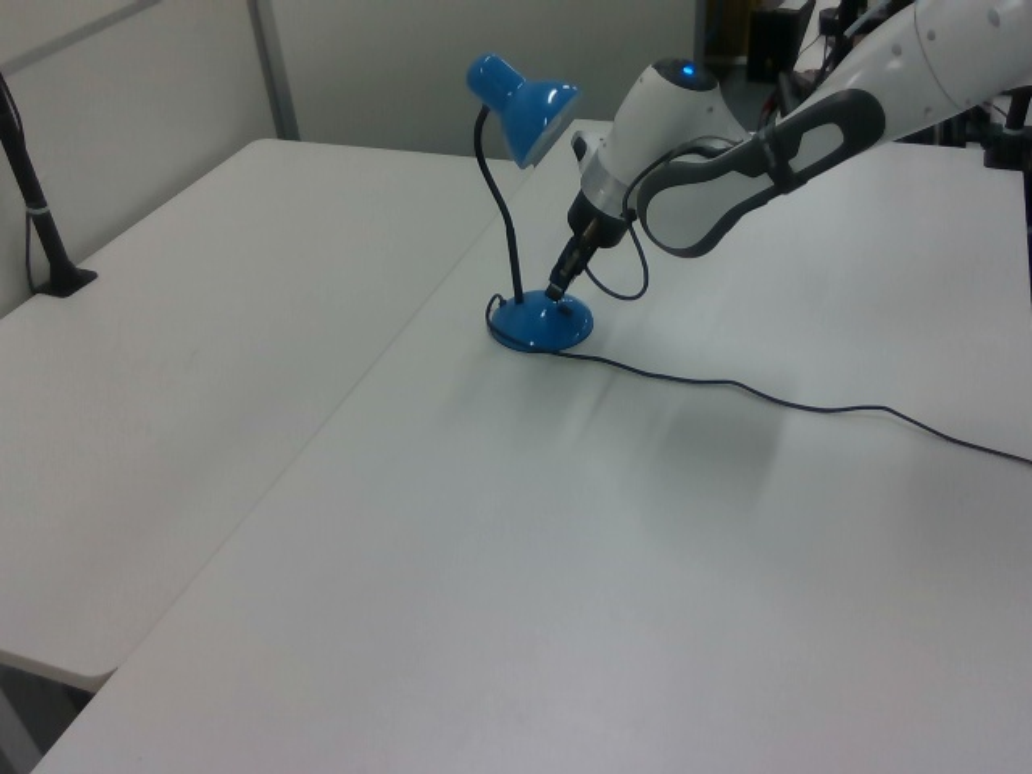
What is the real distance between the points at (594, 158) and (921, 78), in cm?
36.6
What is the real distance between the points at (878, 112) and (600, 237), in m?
0.366
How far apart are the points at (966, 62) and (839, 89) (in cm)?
10.5
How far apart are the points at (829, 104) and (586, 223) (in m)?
0.340
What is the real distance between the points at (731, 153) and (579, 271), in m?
0.317
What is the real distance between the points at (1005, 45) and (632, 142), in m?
0.368
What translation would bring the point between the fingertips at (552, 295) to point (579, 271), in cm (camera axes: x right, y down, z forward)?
3.2, -2.4, -6.5
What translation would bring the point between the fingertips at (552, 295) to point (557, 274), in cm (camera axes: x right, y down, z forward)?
0.2, -1.6, -10.2
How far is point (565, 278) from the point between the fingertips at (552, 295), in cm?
10.5
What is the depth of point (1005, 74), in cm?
84.5
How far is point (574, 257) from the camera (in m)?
1.186
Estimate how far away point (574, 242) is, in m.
1.177
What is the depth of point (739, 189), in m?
0.950
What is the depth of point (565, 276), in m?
1.183
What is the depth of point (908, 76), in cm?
86.9
